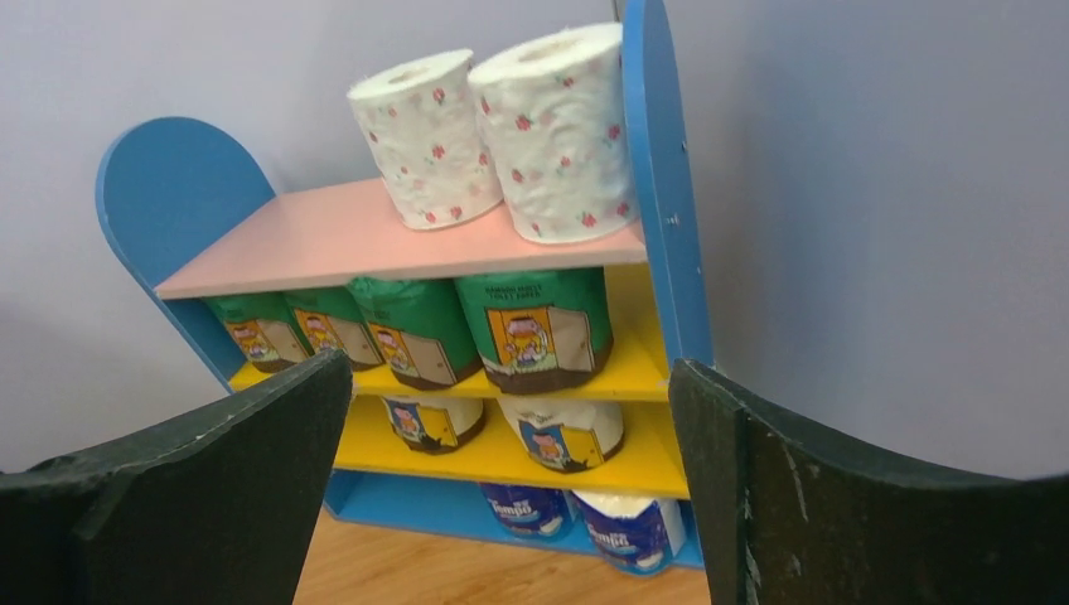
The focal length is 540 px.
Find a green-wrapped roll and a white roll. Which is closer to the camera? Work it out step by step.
Green-wrapped roll: at (536, 311), depth ≈ 39.5 cm
White roll: at (547, 88), depth ≈ 30.7 cm
Compare the depths: 30.7 < 39.5
Answer: white roll
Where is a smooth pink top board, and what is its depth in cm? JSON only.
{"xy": [324, 236], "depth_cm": 51.1}
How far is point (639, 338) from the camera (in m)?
0.466
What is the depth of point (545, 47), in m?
0.359
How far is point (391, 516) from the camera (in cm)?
72.4
